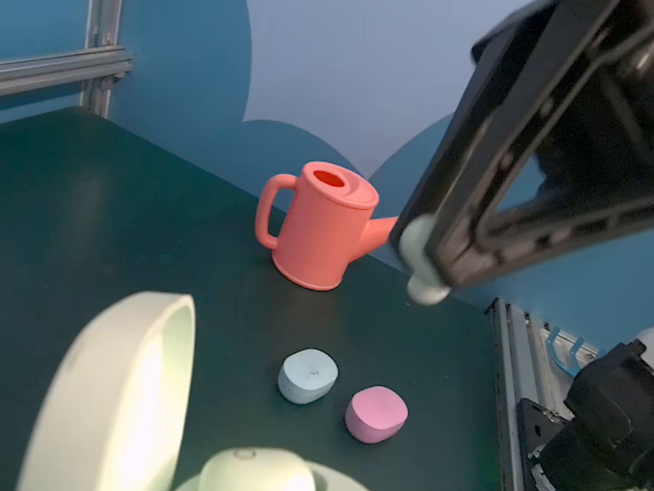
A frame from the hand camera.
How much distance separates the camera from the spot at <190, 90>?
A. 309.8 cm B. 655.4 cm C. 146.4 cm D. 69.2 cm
D
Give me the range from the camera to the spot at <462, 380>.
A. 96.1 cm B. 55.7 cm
B
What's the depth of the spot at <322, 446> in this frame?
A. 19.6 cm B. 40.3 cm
B
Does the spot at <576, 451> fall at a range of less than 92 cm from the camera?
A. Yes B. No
A
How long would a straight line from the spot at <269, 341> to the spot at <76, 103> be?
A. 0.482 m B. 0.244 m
A
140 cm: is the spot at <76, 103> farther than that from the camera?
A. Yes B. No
B
